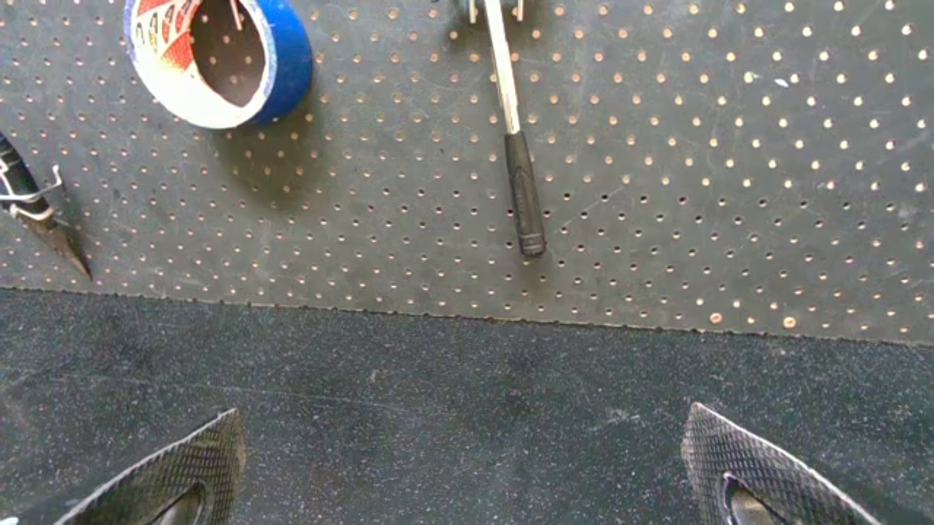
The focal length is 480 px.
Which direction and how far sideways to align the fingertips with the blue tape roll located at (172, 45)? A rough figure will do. 0.19 m left
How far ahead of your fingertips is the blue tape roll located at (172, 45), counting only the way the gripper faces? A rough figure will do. 0.25 m
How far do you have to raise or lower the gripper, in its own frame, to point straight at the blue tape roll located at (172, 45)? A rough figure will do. 0.06 m up
